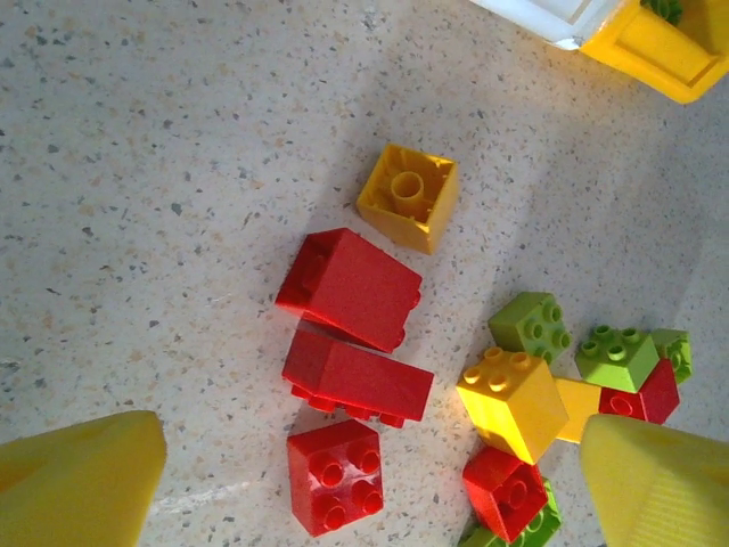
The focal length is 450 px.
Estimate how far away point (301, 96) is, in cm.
17.6
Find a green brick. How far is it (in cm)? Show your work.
Location: (527, 325)
Edge pixels: (509, 302), (555, 357)
Size in pixels = √((555 - 509)² + (357 - 302)²) = 72 px
Actual size ≈ 3.6 cm
Distance from the camera = focal length × actual size / size in pixels = 450 × 3.6 / 72 = 22.5 cm
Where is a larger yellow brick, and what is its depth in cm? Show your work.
Location: (509, 396)
Edge pixels: (478, 365), (552, 439)
Size in pixels = √((552 - 478)² + (439 - 365)²) = 105 px
Actual size ≈ 4.8 cm
Distance from the camera = focal length × actual size / size in pixels = 450 × 4.8 / 105 = 20.6 cm
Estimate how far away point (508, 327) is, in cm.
22.0
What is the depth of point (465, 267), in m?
0.22
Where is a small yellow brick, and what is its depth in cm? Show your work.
Location: (581, 396)
Edge pixels: (571, 441), (578, 381)
Size in pixels = √((578 - 571)² + (441 - 381)²) = 60 px
Actual size ≈ 3.1 cm
Distance from the camera = focal length × actual size / size in pixels = 450 × 3.1 / 60 = 23.2 cm
